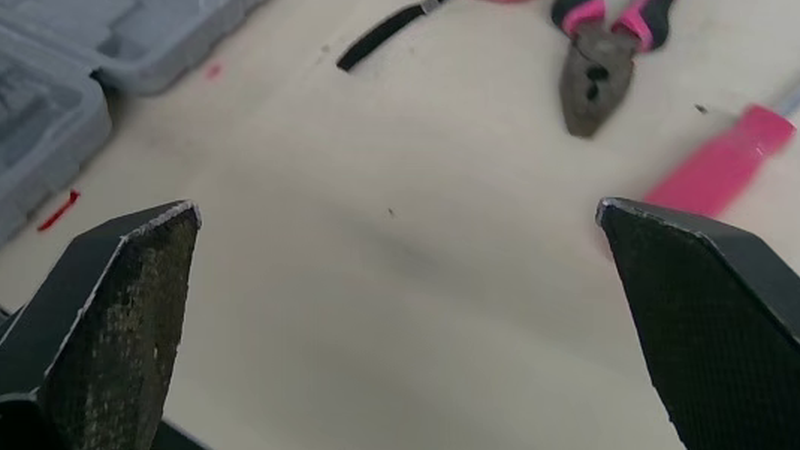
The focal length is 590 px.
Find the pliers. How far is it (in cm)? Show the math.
Pixel: (600, 63)
Endpoints: (552, 7), (667, 38)
Size in the image = √((667 - 552)² + (38 - 7)²) = 119 px
Actual size ≈ 5.1 cm
Distance = focal length · actual size / size in the image = 590 · 5.1 / 119 = 25.3 cm
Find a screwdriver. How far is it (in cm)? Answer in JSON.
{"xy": [709, 180], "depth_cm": 20.3}
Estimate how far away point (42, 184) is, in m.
0.213
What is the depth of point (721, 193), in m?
0.201
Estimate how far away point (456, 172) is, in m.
0.225
